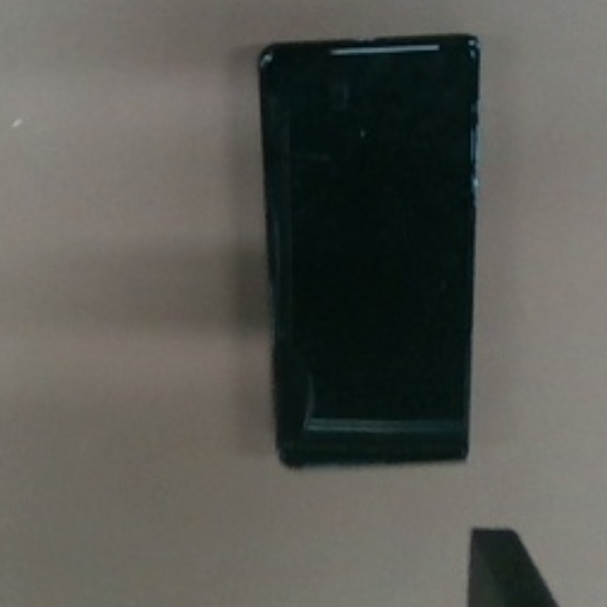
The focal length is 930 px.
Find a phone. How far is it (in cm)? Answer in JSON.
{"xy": [369, 123], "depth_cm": 30.3}
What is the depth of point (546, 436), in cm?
35.9
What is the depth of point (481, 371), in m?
0.35
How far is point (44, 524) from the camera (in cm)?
36.4
